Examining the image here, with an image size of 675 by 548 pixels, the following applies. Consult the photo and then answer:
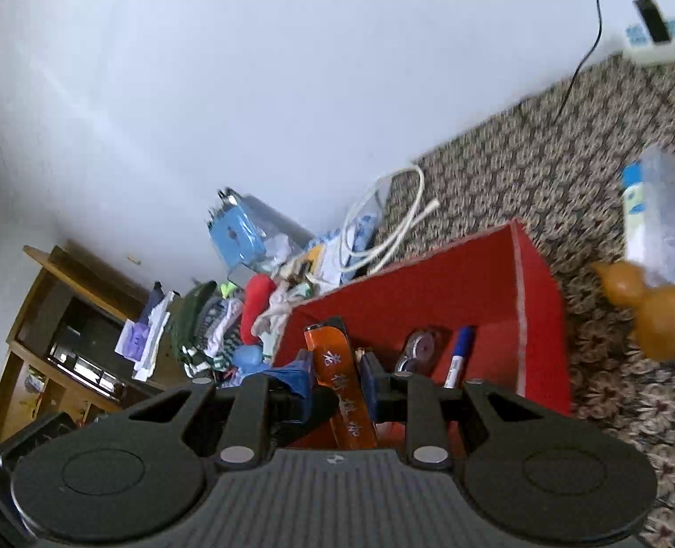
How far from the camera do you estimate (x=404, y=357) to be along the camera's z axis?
34.3 centimetres

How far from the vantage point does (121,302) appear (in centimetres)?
202.9

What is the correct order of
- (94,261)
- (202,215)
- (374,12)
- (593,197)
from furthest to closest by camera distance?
(94,261)
(202,215)
(374,12)
(593,197)

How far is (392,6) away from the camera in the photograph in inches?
15.88

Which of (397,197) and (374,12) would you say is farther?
(397,197)

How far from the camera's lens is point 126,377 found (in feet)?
10.460

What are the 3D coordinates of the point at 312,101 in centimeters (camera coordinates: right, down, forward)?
(-5.1, -35.6, 61.5)

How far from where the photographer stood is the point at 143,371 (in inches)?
41.81

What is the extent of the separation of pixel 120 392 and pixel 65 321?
1180 millimetres

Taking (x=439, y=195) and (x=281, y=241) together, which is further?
(x=281, y=241)

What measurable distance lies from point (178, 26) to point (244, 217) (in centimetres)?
55.2

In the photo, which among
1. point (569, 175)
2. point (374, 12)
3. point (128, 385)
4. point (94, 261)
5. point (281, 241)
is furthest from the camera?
point (128, 385)

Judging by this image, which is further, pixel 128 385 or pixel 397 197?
pixel 128 385

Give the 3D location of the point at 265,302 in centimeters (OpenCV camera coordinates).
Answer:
(-16.1, 6.3, 72.2)

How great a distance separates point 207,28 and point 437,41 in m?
0.451

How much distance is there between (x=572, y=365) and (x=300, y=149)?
0.695 metres

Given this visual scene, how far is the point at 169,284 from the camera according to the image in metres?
1.730

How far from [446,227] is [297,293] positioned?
0.350m

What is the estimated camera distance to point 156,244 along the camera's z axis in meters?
1.353

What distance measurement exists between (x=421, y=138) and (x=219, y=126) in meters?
0.483

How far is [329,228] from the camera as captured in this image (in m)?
0.963

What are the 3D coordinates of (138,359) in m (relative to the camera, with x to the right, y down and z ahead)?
(-0.786, 0.338, 1.099)

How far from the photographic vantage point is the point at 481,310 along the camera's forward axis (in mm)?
305
